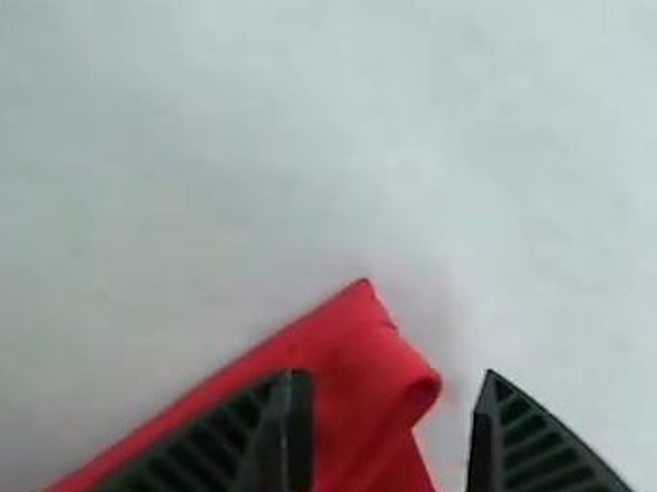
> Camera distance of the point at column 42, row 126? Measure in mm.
approx. 145 millimetres
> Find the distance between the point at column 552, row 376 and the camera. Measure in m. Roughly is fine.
approx. 0.14 metres
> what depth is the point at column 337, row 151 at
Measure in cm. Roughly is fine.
approx. 14 centimetres
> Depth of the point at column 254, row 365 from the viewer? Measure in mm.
approx. 145 millimetres
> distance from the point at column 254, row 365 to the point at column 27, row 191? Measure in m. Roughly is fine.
approx. 0.05 metres
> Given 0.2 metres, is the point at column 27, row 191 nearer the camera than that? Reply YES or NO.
YES
